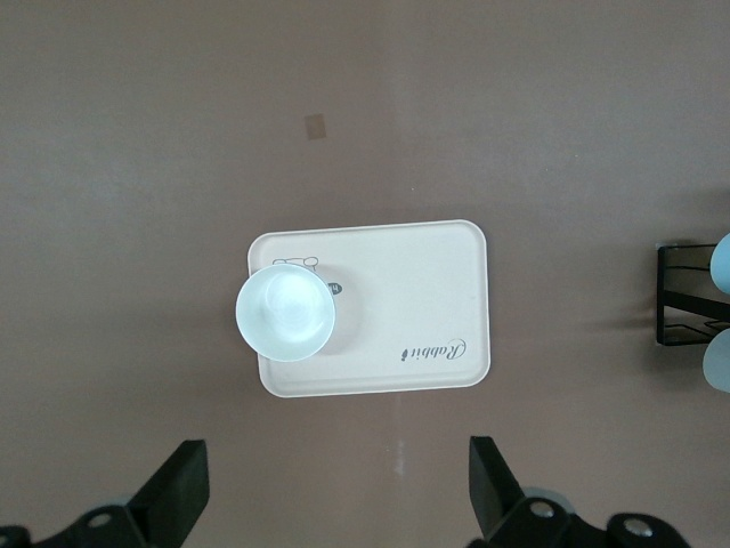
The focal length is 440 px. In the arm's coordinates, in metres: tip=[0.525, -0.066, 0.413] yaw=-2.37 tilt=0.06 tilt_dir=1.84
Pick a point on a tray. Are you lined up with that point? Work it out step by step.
Tray: at (406, 282)
Going straight down, the gripper lands at: (370, 280)
Gap right in the picture ≈ 0.047 m
Gap up in the picture ≈ -0.004 m
Picture right, in the arm's axes = (cos(yaw), sin(yaw)) = (cos(-2.37), sin(-2.37)) = (-0.717, -0.697)
Picture up, in the arm's axes = (-sin(yaw), cos(yaw)) = (0.697, -0.717)
Move = gap right × picture right + gap up × picture up = 0.047 × (-0.717, -0.697) + (-0.004) × (0.697, -0.717) = (-0.036, -0.030) m
Goal = tip + move = (0.525, -0.066) + (-0.036, -0.030) = (0.489, -0.096) m
Length of the move = √((-0.036)² + (-0.030)²) = 0.047 m
Lined up (within 0.02 m)? 0.047 ≥ 0.02, so no
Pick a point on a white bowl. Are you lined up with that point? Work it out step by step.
White bowl: at (285, 303)
Going straight down, the gripper lands at: (370, 280)
Gap right in the picture ≈ -0.109 m
Gap up in the picture ≈ -0.025 m
Picture right, in the arm's axes = (cos(yaw), sin(yaw)) = (cos(-2.37), sin(-2.37)) = (-0.717, -0.697)
Picture up, in the arm's axes = (-sin(yaw), cos(yaw)) = (0.697, -0.717)
Move = gap right × picture right + gap up × picture up = -0.109 × (-0.717, -0.697) + (-0.025) × (0.697, -0.717) = (0.061, 0.094) m
Goal = tip + move = (0.525, -0.066) + (0.061, 0.094) = (0.586, 0.028) m
Length of the move = √(0.061² + 0.094²) = 0.112 m
Lined up (within 0.02 m)? 0.112 ≥ 0.02, so no
